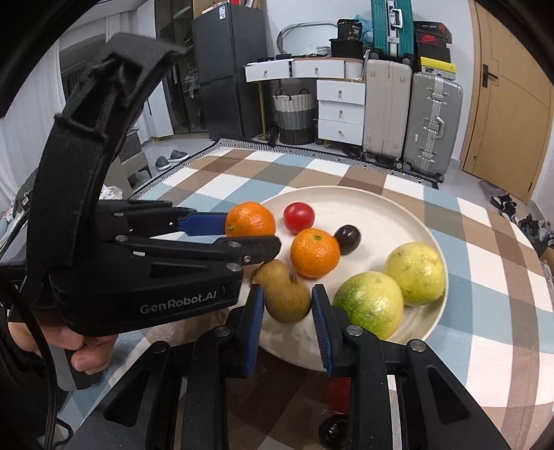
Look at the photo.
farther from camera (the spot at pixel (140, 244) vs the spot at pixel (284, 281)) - The spot at pixel (284, 281)
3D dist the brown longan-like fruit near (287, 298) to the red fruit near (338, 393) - 6.4 centimetres
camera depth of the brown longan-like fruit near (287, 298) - 10.4 centimetres
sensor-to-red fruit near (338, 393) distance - 9.3 centimetres
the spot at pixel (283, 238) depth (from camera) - 21.7 centimetres
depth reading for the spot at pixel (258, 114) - 179.6 centimetres
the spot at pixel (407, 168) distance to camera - 131.3 centimetres
